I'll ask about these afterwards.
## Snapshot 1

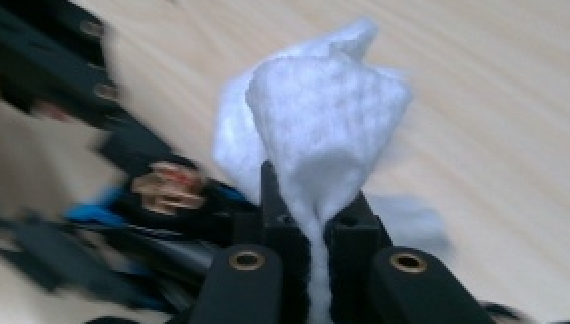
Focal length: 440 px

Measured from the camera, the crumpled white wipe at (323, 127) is 8.9 cm away.
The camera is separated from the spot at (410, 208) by 19.6 cm.
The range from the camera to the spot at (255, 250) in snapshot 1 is 7.3 cm.
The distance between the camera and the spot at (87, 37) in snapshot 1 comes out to 13.7 cm.
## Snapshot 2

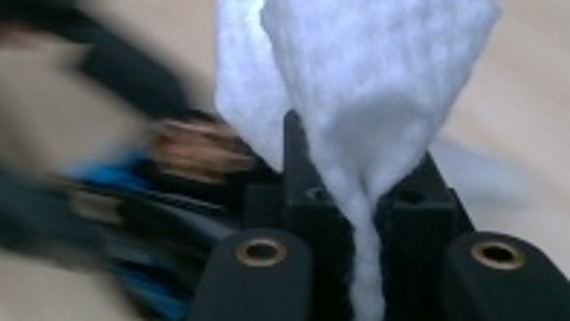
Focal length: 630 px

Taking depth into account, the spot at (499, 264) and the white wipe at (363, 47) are 3.5 cm apart.
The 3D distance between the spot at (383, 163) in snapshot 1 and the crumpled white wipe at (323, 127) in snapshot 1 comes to 12.8 cm.
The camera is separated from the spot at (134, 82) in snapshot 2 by 16.9 cm.
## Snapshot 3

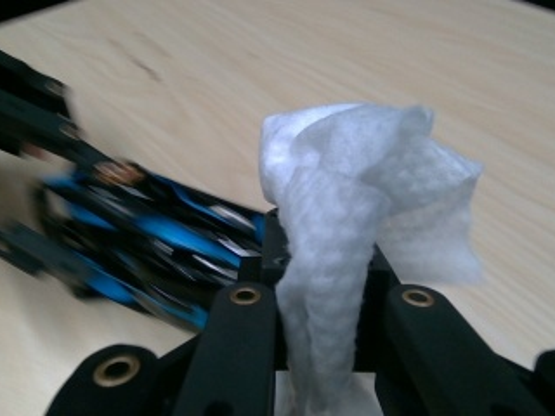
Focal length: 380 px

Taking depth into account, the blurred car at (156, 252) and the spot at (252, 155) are 11.6 cm apart.
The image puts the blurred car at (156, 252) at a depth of 15.1 cm.
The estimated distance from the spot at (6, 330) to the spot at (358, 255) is 19.0 cm.
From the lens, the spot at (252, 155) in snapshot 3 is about 24.9 cm away.
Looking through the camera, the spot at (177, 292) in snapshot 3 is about 15.0 cm away.
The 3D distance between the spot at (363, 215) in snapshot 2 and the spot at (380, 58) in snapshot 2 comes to 2.2 cm.
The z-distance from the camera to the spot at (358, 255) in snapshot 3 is 7.3 cm.
